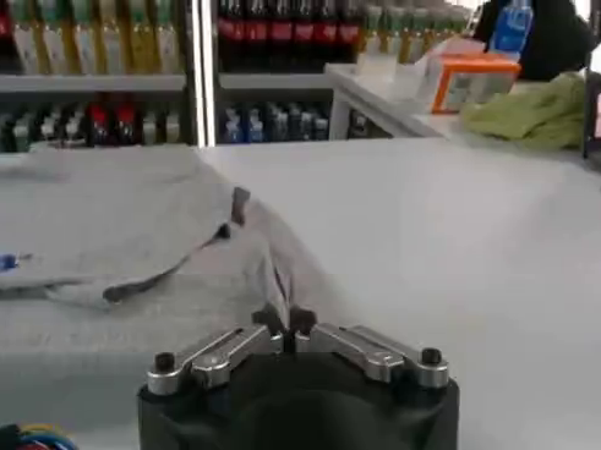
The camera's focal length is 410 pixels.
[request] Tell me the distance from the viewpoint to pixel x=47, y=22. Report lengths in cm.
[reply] 101.5cm
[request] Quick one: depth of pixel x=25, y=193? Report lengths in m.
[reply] 0.368m
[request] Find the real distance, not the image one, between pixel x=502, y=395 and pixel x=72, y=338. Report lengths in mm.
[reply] 250mm
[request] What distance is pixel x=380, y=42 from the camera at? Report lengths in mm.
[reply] 1272mm
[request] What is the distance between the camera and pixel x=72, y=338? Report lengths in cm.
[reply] 22.8cm
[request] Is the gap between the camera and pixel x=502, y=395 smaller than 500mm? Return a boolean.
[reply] True
